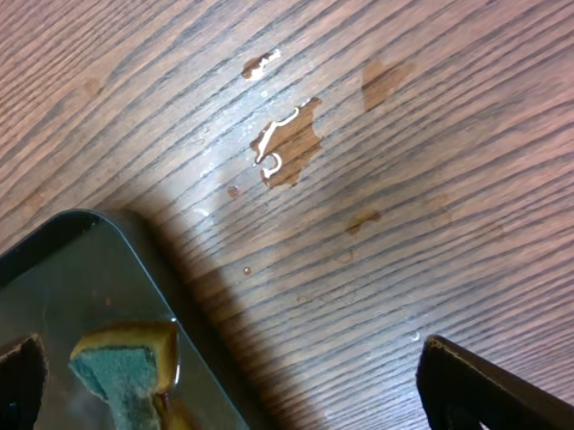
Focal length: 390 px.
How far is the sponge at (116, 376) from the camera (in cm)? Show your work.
Real size ≈ 5.2 cm
Edges: (77, 376), (176, 376)
Size in pixels = 176 − 77 = 99 px
Depth = focal length × real size / size in pixels = 390 × 5.2 / 99 = 20.5 cm
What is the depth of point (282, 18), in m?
0.18
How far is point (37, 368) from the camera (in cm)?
9.2
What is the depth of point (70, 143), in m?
0.21
